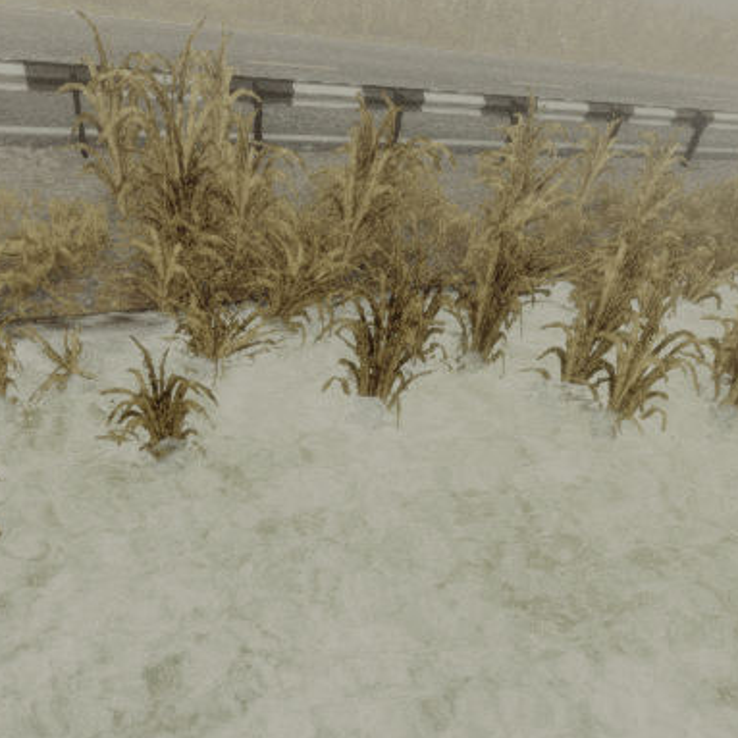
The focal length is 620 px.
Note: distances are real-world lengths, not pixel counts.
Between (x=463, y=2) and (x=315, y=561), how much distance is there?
19.6 m

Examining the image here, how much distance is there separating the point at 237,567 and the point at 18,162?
18.4 ft

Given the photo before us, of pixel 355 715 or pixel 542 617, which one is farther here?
pixel 542 617

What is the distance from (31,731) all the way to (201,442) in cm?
238

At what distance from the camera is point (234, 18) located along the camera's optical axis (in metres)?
16.2

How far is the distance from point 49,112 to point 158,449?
5938mm

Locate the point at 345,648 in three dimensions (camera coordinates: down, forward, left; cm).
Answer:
(181, 388, 14)

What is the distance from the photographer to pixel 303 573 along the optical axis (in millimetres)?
4295

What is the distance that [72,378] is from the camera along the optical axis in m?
4.97

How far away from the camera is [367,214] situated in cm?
557

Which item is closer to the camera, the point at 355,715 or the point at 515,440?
the point at 355,715

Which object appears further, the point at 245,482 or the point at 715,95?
the point at 715,95

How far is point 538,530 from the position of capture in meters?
4.90

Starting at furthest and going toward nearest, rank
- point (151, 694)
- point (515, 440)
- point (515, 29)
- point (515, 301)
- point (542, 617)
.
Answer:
point (515, 29)
point (515, 440)
point (515, 301)
point (542, 617)
point (151, 694)

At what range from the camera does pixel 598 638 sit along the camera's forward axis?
4.16 meters

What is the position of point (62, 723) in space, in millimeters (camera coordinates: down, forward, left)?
(1951, 3330, 1673)

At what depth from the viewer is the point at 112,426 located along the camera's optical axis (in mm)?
5184

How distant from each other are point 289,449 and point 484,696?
97.8 inches

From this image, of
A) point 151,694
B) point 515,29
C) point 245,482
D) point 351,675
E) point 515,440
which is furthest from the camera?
point 515,29

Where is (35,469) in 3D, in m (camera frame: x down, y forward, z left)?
(0.78, 4.74, 2.52)

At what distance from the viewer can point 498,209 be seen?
609cm

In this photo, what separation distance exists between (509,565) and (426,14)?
17572 mm

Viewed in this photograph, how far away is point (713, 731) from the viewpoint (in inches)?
147
